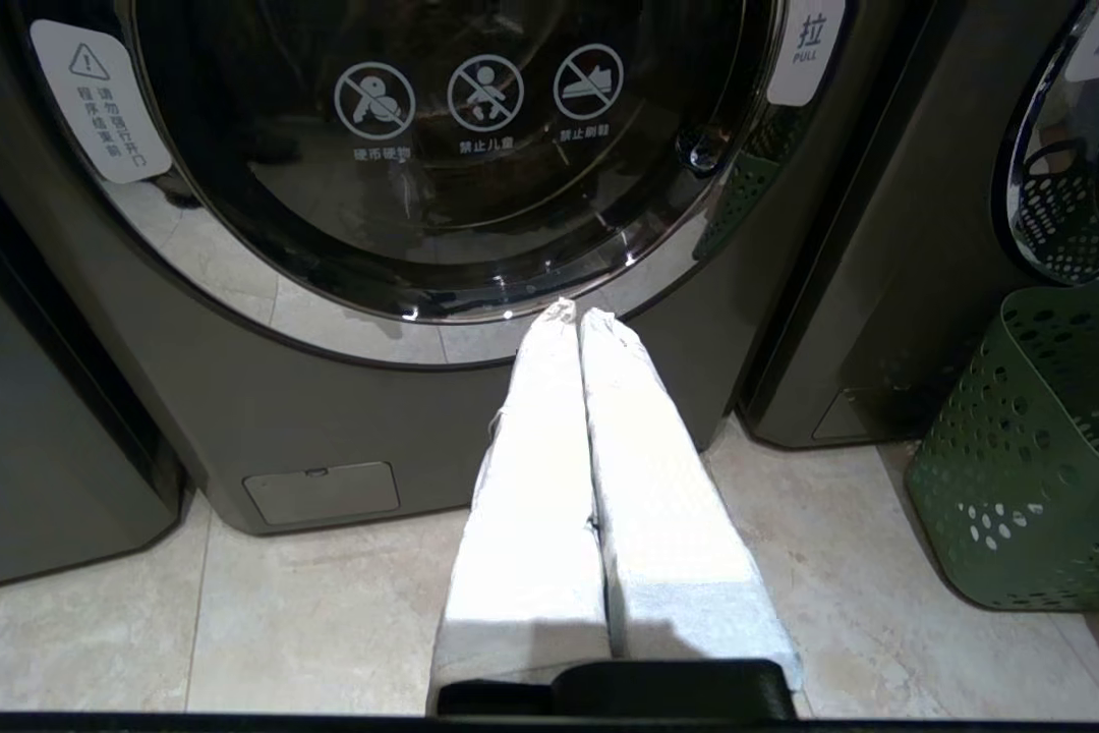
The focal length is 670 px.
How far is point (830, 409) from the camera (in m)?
0.858
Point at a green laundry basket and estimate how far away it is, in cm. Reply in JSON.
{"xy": [1038, 471], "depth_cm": 62.2}
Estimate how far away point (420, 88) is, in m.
0.444
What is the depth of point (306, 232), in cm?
50.6
